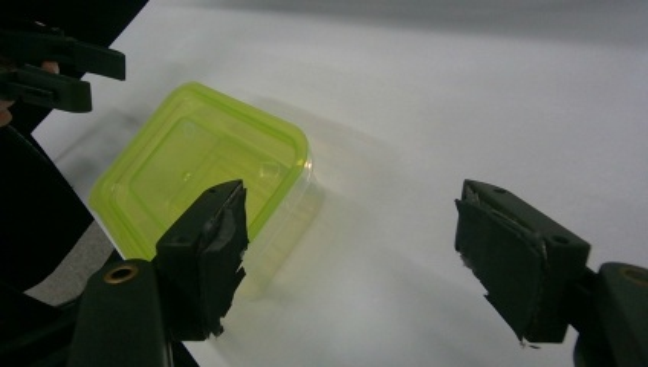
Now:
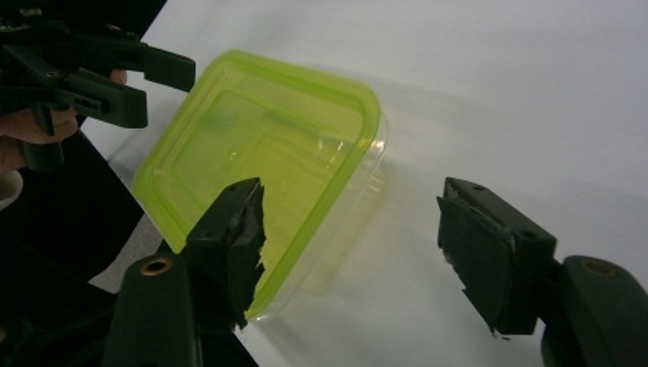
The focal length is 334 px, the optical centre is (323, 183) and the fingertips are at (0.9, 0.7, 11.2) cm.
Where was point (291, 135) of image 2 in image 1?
[239, 160]
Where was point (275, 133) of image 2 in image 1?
[226, 158]
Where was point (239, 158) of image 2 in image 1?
[193, 178]
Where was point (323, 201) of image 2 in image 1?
[259, 218]
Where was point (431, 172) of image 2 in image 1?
[351, 197]
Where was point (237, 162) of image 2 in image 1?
[191, 181]
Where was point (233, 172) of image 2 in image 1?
[187, 189]
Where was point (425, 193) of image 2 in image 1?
[348, 216]
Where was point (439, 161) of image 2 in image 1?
[355, 188]
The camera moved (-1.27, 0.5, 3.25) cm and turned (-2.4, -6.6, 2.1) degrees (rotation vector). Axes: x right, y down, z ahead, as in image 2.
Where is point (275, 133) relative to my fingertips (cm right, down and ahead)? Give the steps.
In image 1: (226, 158)
Lens distortion: small, but the point shifts too little to triangulate reliably
Estimated depth ≈ 22.2 cm
Right of the camera = (x - centre x) × depth / focal length = (275 - 323) × 22.2 / 334 = -3.2 cm
Down from the camera = (y - centre y) × depth / focal length = (133 - 183) × 22.2 / 334 = -3.3 cm
From the fingertips = (right, down, depth) - fingertips = (-3.2, -3.3, 22.2) - (0.9, 0.7, 11.2) = (-4.1, -4.0, 11.0) cm
Between the fingers? no
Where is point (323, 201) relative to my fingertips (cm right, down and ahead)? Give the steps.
In image 1: (259, 218)
Lens distortion: small
Corrected for the turn = (259, 218) rotated by (2.4, 6.6, -2.1) degrees = (299, 205)
Parallax in x = 299 - 323 = -24 px
Pixels from centre = 299 - 323 = -24 px
Depth = (focal length × move right - pixels from centre × move ahead) / parallax = (334 × (-1.27) - (-24) × 3.25) / (-24) = (-424.18 - (-78)) / (-24) = -346.18 / (-24) = 14.4 cm
Right of the camera = (x - centre x) × depth / focal length = (323 - 323) × 14.4 / 334 = 0.0 cm
Down from the camera = (y - centre y) × depth / focal length = (201 - 183) × 14.4 / 334 = 0.8 cm
From the fingertips = (right, down, depth) - fingertips = (0.0, 0.8, 14.4) - (0.9, 0.7, 11.2) = (-0.9, 0.1, 3.2) cm
Between the fingers? no
